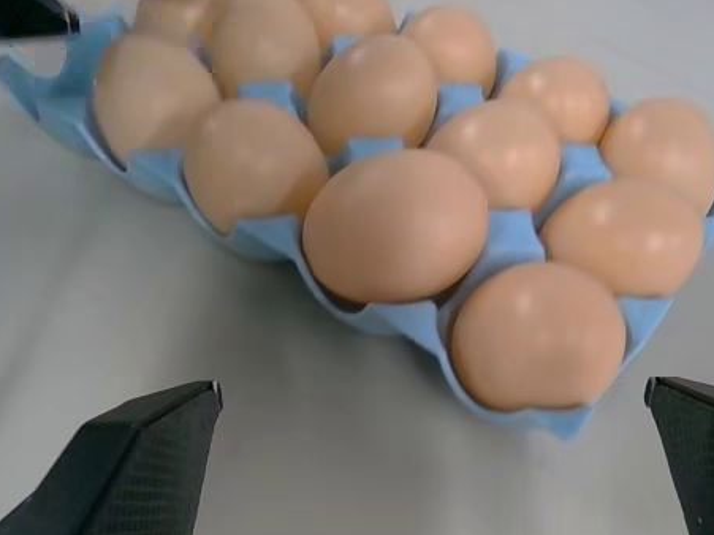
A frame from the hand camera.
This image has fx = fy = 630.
<question>From the camera's view, to reach the corner egg, which way must the egg carton located at (57, 102) travel horizontally?</question>
<answer>right</answer>
<question>Is the corner egg too wide for the jaws at an opening of 6cm? Return a boolean.</question>
<answer>false</answer>
